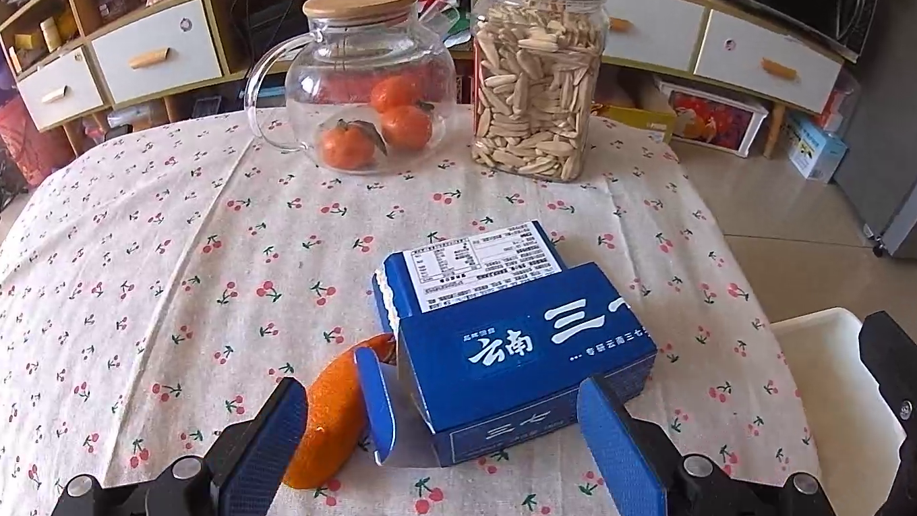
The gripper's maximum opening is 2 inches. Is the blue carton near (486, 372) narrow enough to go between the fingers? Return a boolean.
false
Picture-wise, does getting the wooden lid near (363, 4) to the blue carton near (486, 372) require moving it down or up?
down
